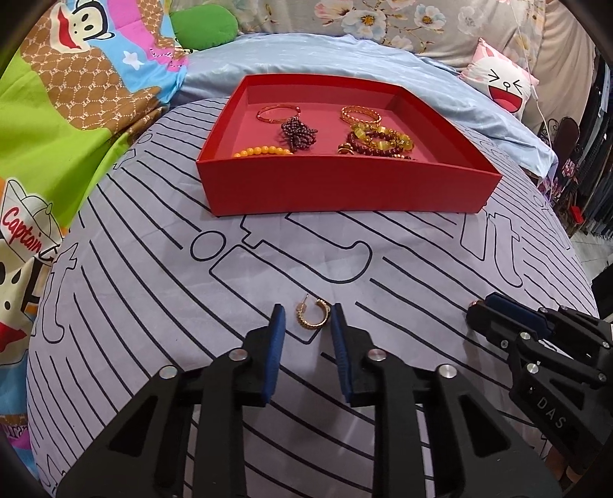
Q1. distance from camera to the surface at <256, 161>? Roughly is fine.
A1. 13 cm

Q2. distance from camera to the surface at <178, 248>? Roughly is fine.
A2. 15 cm

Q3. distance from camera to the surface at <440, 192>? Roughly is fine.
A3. 16 cm

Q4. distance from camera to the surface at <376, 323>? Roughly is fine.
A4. 13 cm

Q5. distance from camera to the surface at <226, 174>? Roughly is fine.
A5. 13 cm

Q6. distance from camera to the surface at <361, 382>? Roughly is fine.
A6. 7 cm

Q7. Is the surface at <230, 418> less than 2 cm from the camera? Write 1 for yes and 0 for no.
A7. 0

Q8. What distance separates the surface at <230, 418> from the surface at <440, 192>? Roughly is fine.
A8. 19 cm

